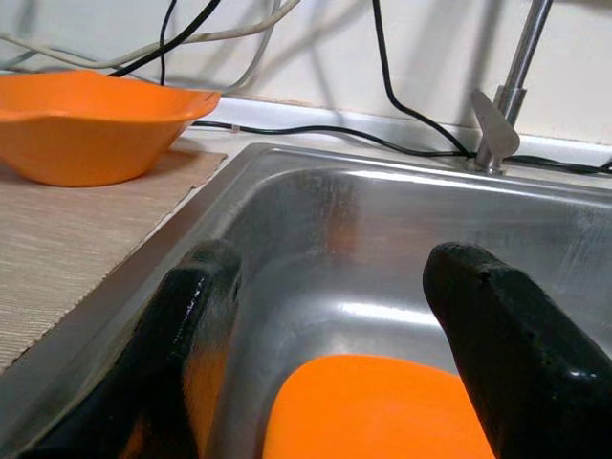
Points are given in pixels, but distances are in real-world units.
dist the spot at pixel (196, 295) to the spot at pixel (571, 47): 0.521m
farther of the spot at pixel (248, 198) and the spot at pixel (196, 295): the spot at pixel (248, 198)
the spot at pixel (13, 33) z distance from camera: 0.472m
